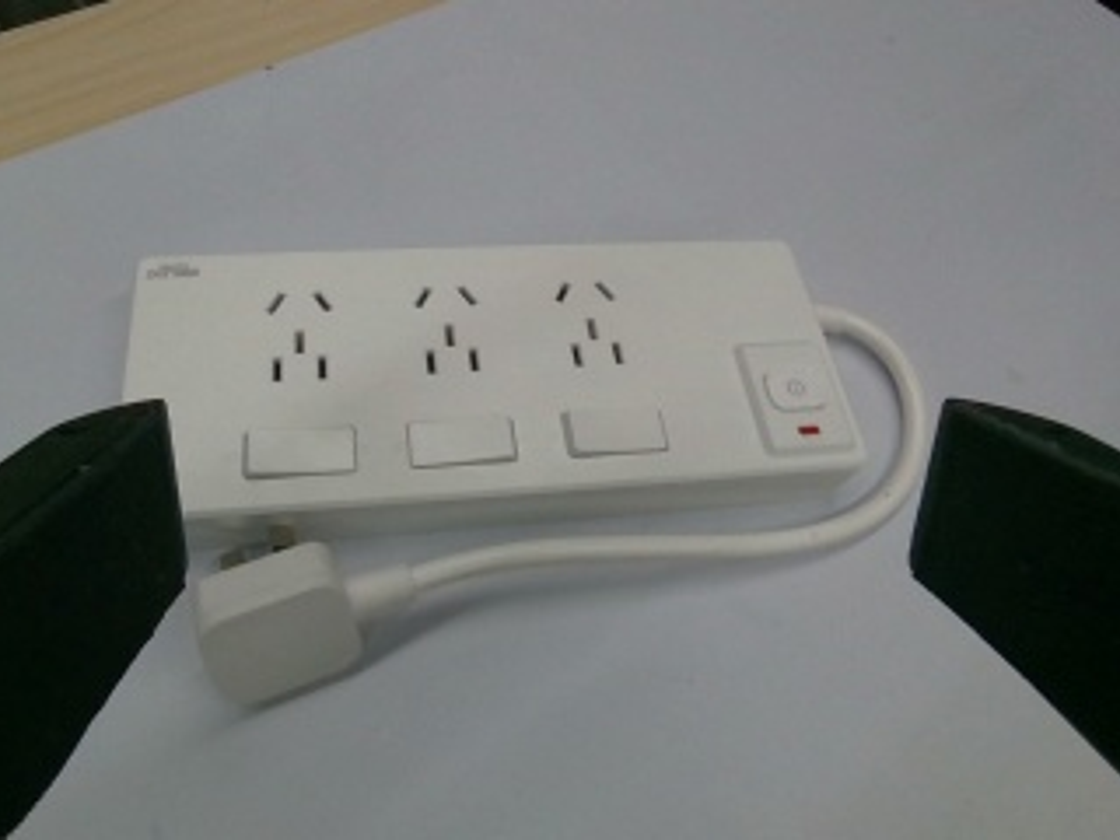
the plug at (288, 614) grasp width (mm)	52
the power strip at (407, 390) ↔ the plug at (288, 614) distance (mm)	71
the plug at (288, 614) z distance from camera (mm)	178
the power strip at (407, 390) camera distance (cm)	22
